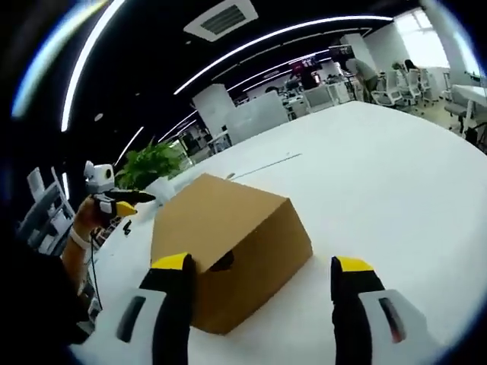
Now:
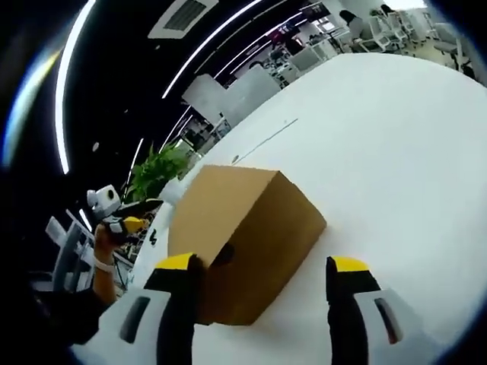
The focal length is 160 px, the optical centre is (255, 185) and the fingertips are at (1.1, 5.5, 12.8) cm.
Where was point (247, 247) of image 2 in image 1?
[246, 258]
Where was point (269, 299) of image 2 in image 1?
[251, 310]
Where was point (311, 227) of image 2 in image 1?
[301, 253]
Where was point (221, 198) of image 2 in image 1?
[224, 209]
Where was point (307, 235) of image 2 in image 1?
[296, 259]
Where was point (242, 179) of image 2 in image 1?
[247, 196]
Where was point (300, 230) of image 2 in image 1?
[292, 253]
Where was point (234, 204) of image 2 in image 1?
[240, 217]
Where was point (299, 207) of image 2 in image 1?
[296, 233]
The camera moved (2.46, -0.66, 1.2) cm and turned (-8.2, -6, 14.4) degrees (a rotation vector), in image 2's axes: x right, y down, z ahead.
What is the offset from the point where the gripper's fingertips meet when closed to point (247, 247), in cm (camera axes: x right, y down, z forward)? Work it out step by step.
Match in image 1: (246, 258)
Lens distortion: small
Without the rotation = (246, 258) rotated by (8.2, 6, -14.4) degrees = (277, 230)
Disparity in x = 277 - 247 = 30 px
Pixels from centre = 277 - 255 = 22 px
Depth = (focal length * move right - pixels from centre * move ahead) / disparity = (160 * 2.46 - 22 * 1.2) / 30 = (393.6 - 26.4) / 30 = 367.2 / 30 = 12.2 cm
Right of the camera: about -0.7 cm
Down from the camera: about 5.0 cm
From the fingertips = (right, down, depth) - fingertips = (-0.7, 5.0, 12.2) - (1.1, 5.5, 12.8) = (-1.8, -0.5, -0.6) cm
Would closing now pinch that exact spot? yes
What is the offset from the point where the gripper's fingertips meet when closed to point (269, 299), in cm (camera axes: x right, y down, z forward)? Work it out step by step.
Match in image 1: (251, 310)
Lens distortion: too large to triangulate
Estimated depth: about 14.0 cm
Right of the camera: about 1.5 cm
Down from the camera: about 12.2 cm
From the fingertips = (right, down, depth) - fingertips = (1.5, 12.2, 14.0) - (1.1, 5.5, 12.8) = (0.4, 6.7, 1.2) cm
Would closing now pinch that exact spot? no
